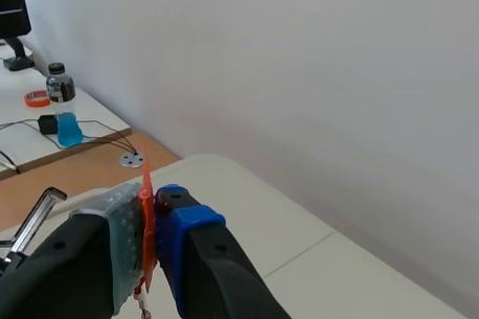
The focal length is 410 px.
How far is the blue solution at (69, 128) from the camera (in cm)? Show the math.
Real size ~ 9.1 cm
Opposite edges: (69, 113), (70, 146)
Size in the image = sqrt((70 - 69)**2 + (146 - 113)**2) = 33 px
Depth = focal length * real size / size in the image = 410 * 9.1 / 33 = 113.1 cm
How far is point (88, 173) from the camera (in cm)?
104.7
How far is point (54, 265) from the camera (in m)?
0.083
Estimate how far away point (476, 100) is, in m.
0.490
